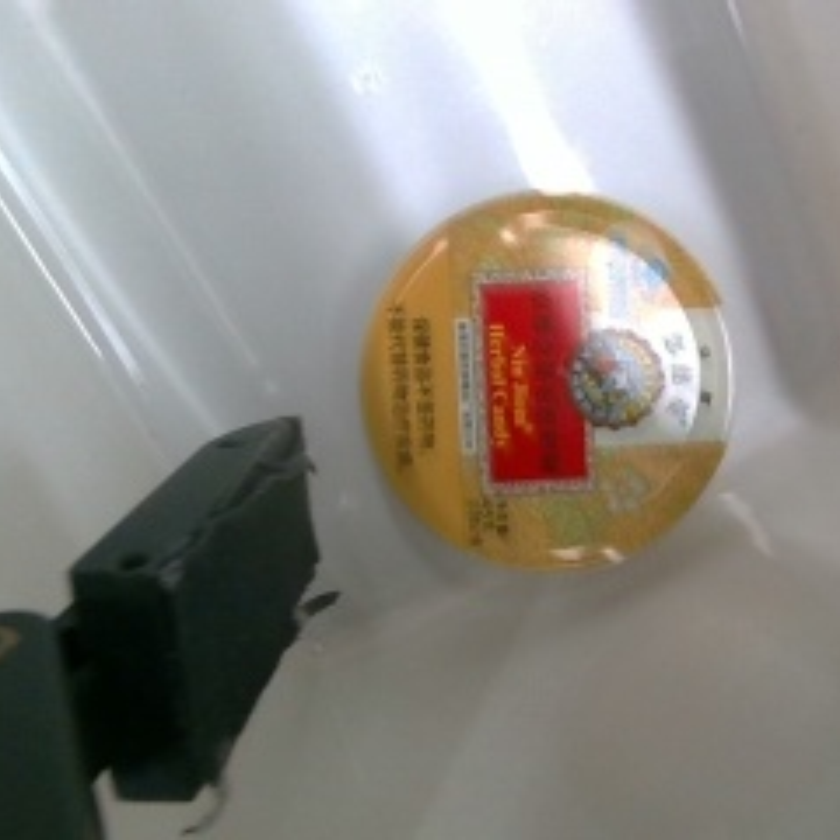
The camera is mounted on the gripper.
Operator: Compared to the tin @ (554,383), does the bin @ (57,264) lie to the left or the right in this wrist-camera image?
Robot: left
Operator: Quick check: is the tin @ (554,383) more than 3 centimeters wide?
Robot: yes
